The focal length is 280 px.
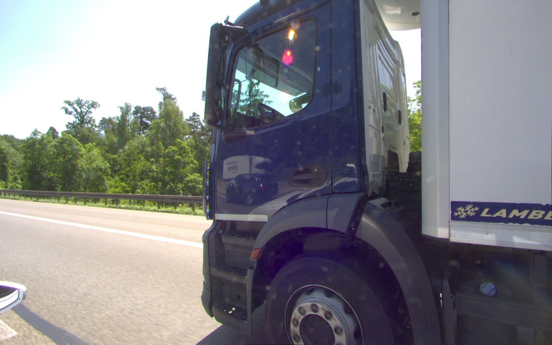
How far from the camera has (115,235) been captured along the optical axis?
7.76m

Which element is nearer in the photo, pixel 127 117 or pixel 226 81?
pixel 226 81

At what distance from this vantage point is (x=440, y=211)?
217 centimetres

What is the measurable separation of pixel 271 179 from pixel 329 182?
0.49m

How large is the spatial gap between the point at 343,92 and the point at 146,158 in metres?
46.1

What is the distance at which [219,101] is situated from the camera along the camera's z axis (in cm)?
214

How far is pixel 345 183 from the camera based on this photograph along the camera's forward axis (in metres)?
1.85

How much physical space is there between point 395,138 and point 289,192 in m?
0.87

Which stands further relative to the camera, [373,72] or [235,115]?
[235,115]

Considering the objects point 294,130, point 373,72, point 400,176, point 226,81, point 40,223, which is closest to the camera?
point 373,72

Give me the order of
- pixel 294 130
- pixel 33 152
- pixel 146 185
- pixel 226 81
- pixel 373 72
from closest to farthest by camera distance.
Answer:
pixel 373 72, pixel 226 81, pixel 294 130, pixel 146 185, pixel 33 152

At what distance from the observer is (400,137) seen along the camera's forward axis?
223cm

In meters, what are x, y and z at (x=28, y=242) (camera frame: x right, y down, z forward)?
(-5.95, 1.49, 6.78)

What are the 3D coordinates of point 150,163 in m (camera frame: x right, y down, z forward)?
(-17.56, -1.95, 39.40)

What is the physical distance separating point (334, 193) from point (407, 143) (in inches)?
48.2

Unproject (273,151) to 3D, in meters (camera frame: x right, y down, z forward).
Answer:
(-0.02, -0.19, 2.16)

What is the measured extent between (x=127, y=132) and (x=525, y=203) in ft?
187

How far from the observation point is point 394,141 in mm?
2012

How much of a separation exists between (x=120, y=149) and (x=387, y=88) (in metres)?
51.2

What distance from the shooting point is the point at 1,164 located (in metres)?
60.4

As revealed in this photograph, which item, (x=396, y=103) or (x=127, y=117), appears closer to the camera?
(x=396, y=103)

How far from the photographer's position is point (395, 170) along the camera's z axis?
2.06 m

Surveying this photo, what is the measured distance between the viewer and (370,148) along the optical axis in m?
1.77
